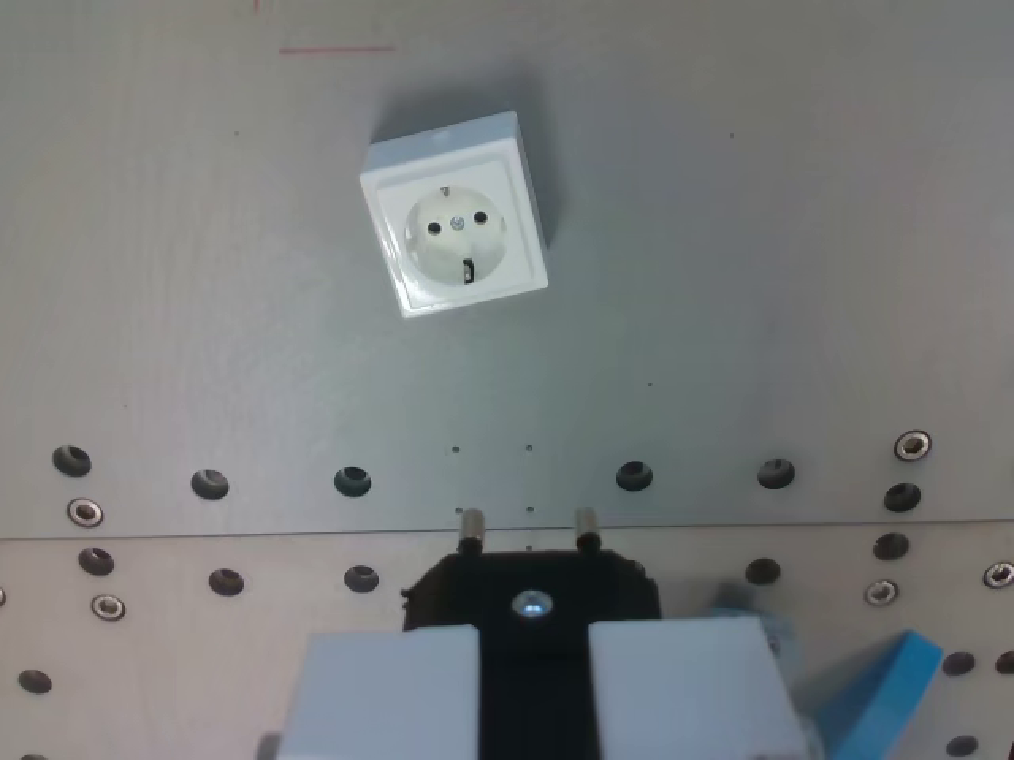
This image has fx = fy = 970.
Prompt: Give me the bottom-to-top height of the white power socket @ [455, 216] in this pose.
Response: Its top is 5.2 centimetres up.

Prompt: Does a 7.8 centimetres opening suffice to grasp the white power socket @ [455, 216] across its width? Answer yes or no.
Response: Yes

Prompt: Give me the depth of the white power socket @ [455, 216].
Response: Estimated at 38.2 centimetres.

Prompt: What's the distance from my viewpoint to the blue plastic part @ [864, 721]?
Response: 52.1 centimetres from the camera.

